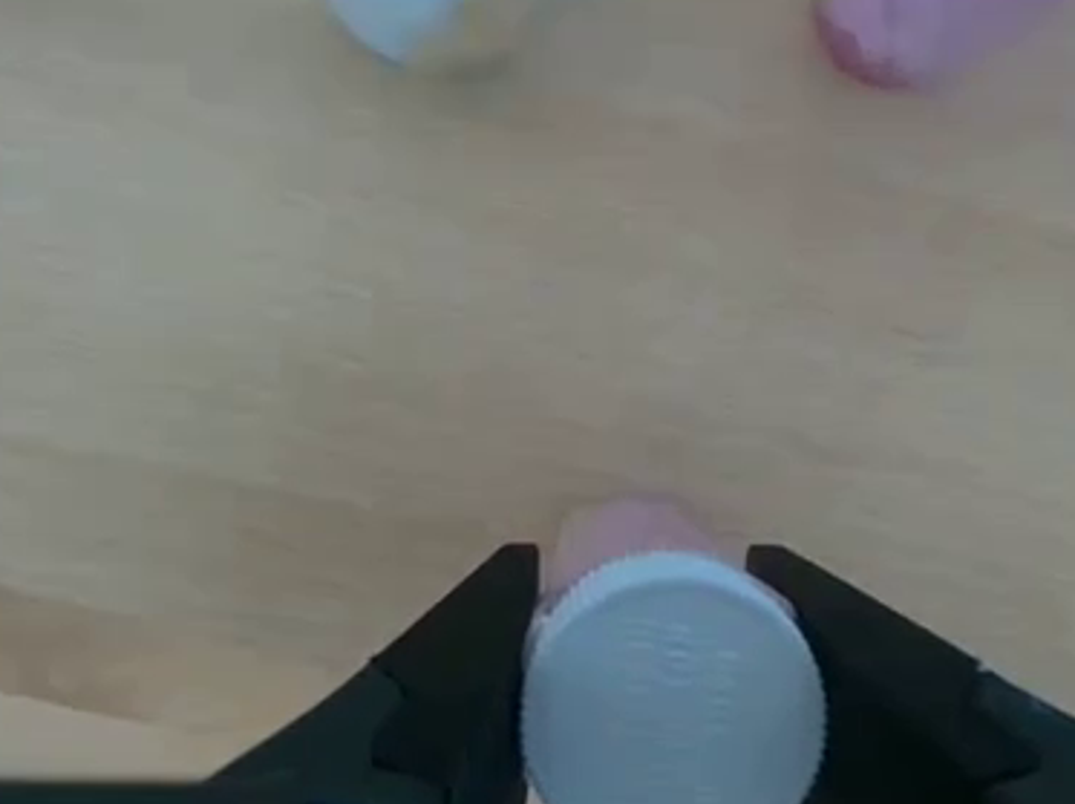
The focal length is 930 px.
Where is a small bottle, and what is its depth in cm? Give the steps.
Pixel: (675, 710)
Edge pixels: (526, 677), (825, 698)
Span in pixels = √((825 − 526)² + (698 − 677)²) = 300 px
Real span ≈ 2.5 cm
Depth = focal length × real span ÷ span in pixels = 930 × 2.5 ÷ 300 = 7.8 cm
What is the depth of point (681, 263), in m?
0.140
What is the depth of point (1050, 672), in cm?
14.8
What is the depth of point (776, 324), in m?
0.142
